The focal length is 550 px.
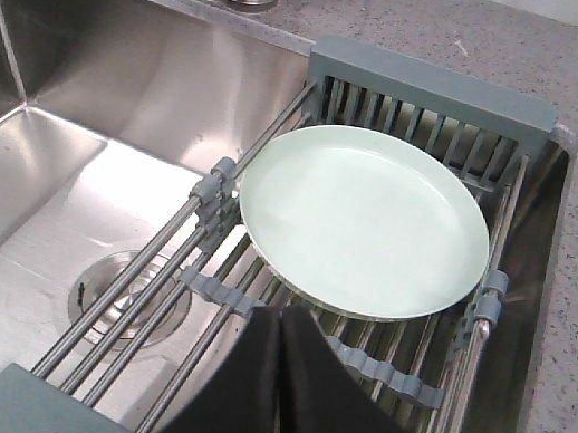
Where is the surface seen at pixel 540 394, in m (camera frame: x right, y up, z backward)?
(0.119, -0.084, -0.263)

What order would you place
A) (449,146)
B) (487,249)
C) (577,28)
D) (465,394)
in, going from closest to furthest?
(465,394)
(487,249)
(449,146)
(577,28)

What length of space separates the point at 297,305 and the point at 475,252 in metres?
0.120

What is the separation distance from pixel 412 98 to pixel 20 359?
0.381 m

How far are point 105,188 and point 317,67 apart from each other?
0.291 meters

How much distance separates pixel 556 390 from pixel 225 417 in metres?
0.241

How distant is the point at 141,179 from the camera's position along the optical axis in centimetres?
61.5

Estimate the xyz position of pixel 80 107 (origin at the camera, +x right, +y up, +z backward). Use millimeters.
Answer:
(-238, 125, -631)

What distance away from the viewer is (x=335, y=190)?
0.404 m

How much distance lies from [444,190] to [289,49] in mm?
183

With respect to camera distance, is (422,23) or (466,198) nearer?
(466,198)

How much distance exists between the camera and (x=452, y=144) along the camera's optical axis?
16.80 inches

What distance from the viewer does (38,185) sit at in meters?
0.597

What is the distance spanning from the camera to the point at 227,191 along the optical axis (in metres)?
0.371

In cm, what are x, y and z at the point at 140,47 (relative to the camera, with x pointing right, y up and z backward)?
(-14.1, 16.0, -51.9)

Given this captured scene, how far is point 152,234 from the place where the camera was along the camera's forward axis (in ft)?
1.826

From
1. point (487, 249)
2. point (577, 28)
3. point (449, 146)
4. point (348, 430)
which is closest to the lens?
point (348, 430)

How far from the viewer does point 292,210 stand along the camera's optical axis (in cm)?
39.1

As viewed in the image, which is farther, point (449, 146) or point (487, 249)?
point (449, 146)

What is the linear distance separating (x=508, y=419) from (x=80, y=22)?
49.7cm

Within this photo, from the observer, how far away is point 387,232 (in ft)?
1.248

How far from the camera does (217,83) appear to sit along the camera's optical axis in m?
0.516
